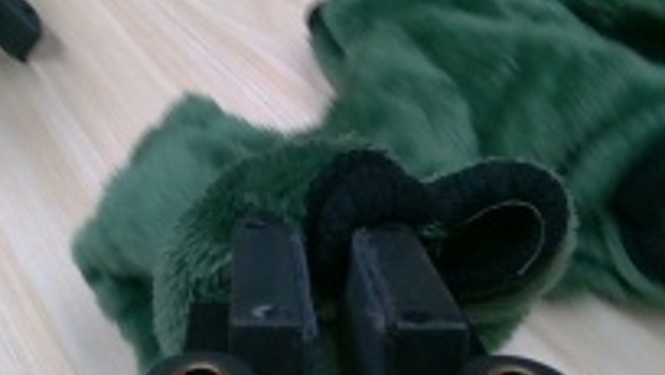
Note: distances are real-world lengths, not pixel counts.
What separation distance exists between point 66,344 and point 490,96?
139 mm

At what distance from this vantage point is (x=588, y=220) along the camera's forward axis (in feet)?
0.65

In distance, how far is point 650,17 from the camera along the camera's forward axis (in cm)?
25.7

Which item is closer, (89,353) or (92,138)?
(89,353)

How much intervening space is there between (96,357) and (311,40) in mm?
145

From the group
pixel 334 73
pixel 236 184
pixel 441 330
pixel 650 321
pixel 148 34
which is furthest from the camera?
pixel 148 34

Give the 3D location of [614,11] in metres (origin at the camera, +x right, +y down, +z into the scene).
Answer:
(0.099, -0.063, 0.268)

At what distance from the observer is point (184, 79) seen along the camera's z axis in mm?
273

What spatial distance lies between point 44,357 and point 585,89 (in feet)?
0.54

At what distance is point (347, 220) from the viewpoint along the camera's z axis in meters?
0.10

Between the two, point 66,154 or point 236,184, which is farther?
point 66,154

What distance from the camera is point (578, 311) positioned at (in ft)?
0.69

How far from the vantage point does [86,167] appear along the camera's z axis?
24.0 centimetres

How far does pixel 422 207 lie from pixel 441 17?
127mm

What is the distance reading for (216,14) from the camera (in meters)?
0.30

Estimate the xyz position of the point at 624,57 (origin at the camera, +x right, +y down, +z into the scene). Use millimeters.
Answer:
(76, -34, 197)

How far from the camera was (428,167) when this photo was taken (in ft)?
0.62

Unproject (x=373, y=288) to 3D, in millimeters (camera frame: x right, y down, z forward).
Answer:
(5, 12, 85)

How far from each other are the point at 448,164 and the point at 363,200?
8.8 cm

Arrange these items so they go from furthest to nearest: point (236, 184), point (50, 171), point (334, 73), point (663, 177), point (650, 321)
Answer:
point (334, 73) > point (50, 171) > point (650, 321) > point (663, 177) > point (236, 184)

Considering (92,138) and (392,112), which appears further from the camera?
(92,138)

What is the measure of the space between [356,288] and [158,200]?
89mm

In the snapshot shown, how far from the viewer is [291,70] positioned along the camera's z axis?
0.28 meters
